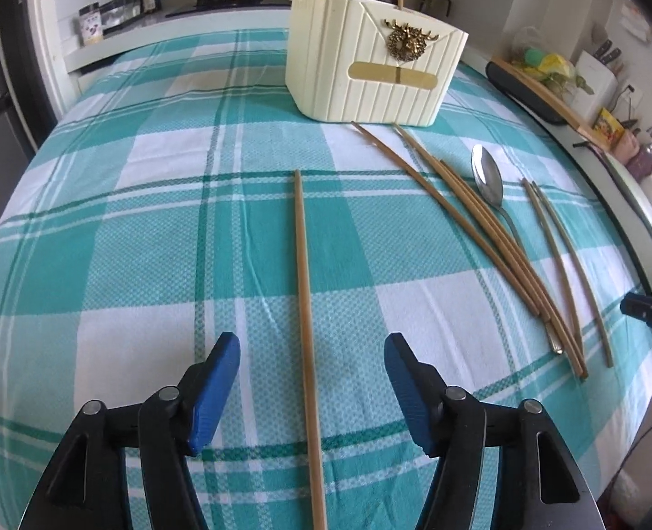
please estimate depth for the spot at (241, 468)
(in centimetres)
10 centimetres
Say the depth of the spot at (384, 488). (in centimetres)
10 centimetres
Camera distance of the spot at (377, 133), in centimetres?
25 centimetres
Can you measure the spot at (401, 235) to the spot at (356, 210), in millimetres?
34 millimetres
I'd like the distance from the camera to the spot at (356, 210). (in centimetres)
19 centimetres
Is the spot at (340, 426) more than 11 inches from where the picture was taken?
No
